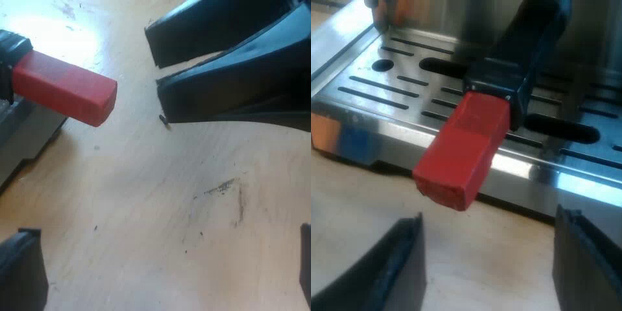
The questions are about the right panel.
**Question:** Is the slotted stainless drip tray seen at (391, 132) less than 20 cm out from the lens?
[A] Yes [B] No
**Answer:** B

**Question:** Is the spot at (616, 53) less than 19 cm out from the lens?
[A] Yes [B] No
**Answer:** B

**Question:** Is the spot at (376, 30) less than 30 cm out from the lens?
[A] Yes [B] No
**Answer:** B

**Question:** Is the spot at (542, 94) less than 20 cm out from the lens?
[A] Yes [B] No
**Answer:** B

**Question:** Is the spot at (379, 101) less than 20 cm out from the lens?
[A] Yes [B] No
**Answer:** B

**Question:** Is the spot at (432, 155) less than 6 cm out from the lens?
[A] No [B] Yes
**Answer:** A

